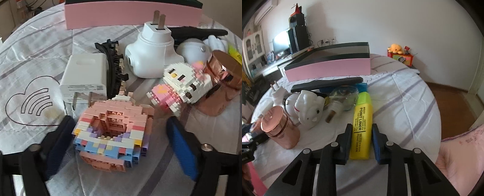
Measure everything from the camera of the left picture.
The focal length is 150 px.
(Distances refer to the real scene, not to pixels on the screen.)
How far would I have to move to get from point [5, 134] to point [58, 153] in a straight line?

6.8 cm.

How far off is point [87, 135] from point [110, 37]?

16.1 cm.

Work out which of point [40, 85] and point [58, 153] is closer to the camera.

Point [58, 153].

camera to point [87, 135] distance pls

9.0 cm.

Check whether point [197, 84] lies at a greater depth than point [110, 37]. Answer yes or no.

No.

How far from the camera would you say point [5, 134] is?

9.8 cm.

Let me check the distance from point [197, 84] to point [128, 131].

6.3 cm.

